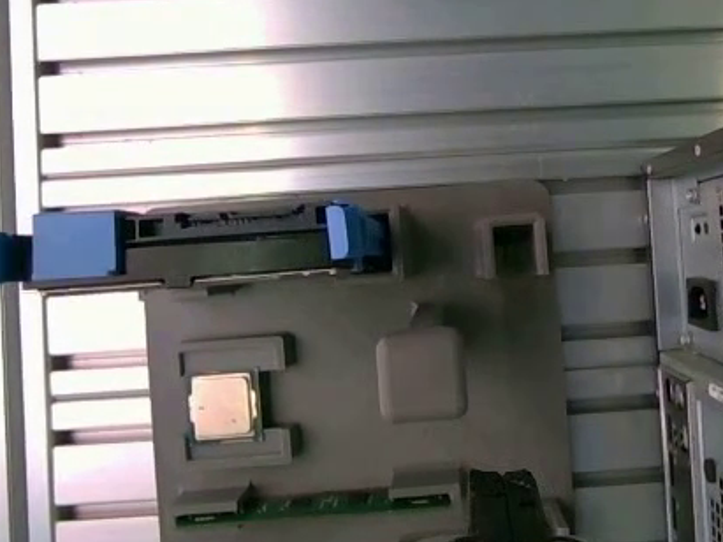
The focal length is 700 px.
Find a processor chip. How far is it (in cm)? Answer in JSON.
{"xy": [222, 398], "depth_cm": 34.9}
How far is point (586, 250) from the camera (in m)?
0.377
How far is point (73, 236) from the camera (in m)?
0.214
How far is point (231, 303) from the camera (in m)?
0.363
